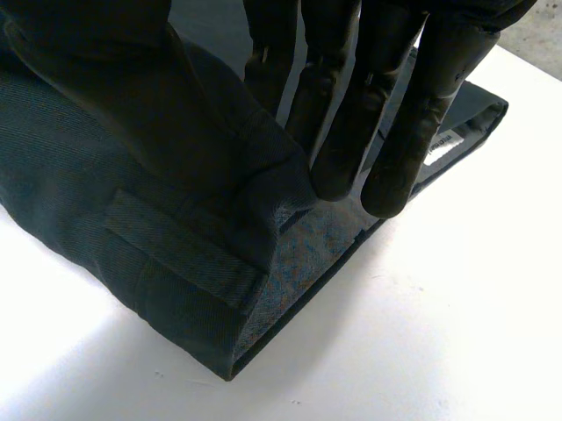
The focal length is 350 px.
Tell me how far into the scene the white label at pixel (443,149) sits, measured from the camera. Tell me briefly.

Close to 10.5 in.

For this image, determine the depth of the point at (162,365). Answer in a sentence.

I'd say 4.8 in.

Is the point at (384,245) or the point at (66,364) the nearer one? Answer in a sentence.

It looks like the point at (66,364) is nearer.

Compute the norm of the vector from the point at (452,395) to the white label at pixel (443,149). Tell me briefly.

Somewhere around 7.2 in.

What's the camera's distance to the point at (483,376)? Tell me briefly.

About 6.0 in from the camera.

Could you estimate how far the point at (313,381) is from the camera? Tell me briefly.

5.2 in or so.

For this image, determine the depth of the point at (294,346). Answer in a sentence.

I'd estimate 5.4 in.

